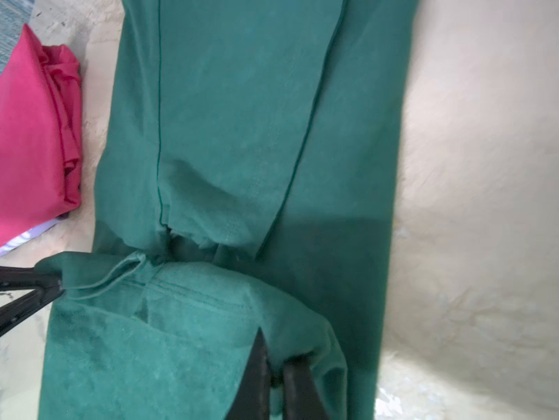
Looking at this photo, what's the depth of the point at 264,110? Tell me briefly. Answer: Roughly 149 mm.
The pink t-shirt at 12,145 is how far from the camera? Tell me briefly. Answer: Roughly 262 mm.
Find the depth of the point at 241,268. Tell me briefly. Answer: Estimated at 139 mm.
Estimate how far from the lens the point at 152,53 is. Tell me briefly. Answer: Roughly 207 mm.
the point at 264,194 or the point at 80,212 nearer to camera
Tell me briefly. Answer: The point at 264,194, by the look of it.
